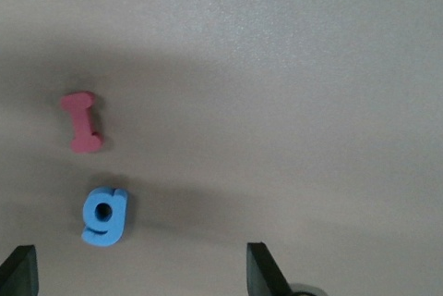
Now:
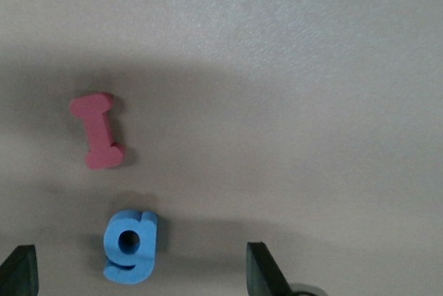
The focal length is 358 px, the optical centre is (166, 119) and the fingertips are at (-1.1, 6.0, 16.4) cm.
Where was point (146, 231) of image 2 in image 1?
[117, 204]
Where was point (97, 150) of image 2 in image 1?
[80, 137]
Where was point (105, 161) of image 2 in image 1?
[86, 147]
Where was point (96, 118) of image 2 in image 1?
[80, 112]
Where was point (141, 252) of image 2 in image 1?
[113, 220]
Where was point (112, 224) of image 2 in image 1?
[90, 197]
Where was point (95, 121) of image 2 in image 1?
[79, 114]
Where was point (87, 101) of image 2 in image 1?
[73, 97]
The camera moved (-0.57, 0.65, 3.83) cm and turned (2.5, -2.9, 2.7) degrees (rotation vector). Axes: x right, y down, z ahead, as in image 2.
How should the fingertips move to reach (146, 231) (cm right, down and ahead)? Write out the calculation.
Match in image 1: (117, 204)
Lens distortion: small
With the camera's turn undone = (117, 204) rotated by (-2.5, 2.9, -2.7) degrees = (139, 222)
Disparity in y = 222 - 231 = -9 px, too small to triangulate
Estimated depth ≈ 15.9 cm
Right of the camera = (x - centre x) · depth / focal length = (146 - 166) · 15.9 / 358 = -0.9 cm
Down from the camera = (y - centre y) · depth / focal length = (231 - 119) · 15.9 / 358 = 5.0 cm
From the fingertips = (right, down, depth) - fingertips = (-0.9, 5.0, 15.9) - (-1.1, 6.0, 16.4) = (0.2, -1.0, -0.5) cm
If I closed now, would that point be between the fingertips? maybe
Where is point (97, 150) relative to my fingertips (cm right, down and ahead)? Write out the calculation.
Match in image 1: (80, 137)
Lens distortion: small
With the camera's turn undone = (80, 137) rotated by (-2.5, 2.9, -2.7) degrees = (100, 156)
Disparity in y = 156 - 150 = 6 px, too small to triangulate
Estimated depth ≈ 15.3 cm
Right of the camera = (x - centre x) · depth / focal length = (97 - 166) · 15.3 / 358 = -2.9 cm
Down from the camera = (y - centre y) · depth / focal length = (150 - 119) · 15.3 / 358 = 1.3 cm
From the fingertips = (right, down, depth) - fingertips = (-2.9, 1.3, 15.3) - (-1.1, 6.0, 16.4) = (-1.8, -4.7, -1.1) cm
If I closed now, would that point be between the fingertips? no
